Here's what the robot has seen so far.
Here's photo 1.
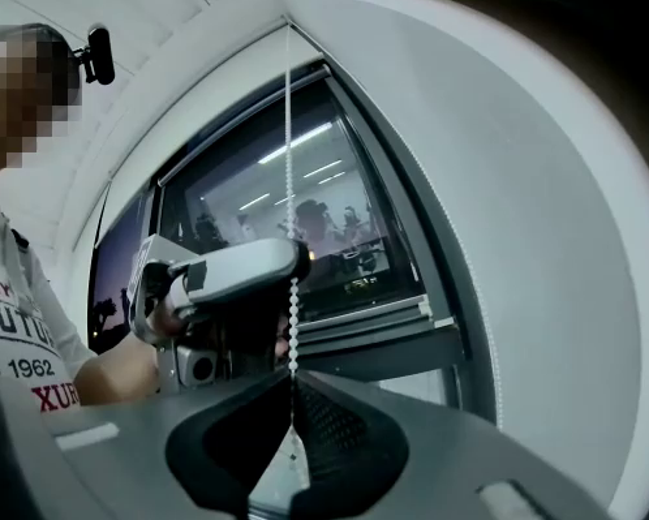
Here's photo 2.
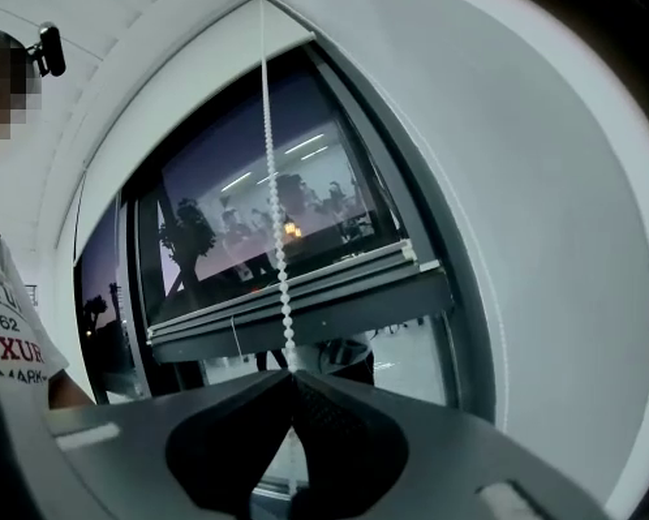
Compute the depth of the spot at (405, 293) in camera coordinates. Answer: Roughly 32.8cm
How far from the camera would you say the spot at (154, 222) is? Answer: Roughly 53.4cm
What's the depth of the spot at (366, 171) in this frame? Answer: Roughly 37.4cm
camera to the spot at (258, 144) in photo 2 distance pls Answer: Roughly 46.1cm
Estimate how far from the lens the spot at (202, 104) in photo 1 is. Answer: Roughly 67.3cm
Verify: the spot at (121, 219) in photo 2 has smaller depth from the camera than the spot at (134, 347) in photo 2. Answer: No
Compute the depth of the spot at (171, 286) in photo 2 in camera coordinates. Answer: Roughly 47.9cm
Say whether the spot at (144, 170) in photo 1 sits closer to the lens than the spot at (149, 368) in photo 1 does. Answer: No
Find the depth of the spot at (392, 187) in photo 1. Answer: Roughly 38.4cm
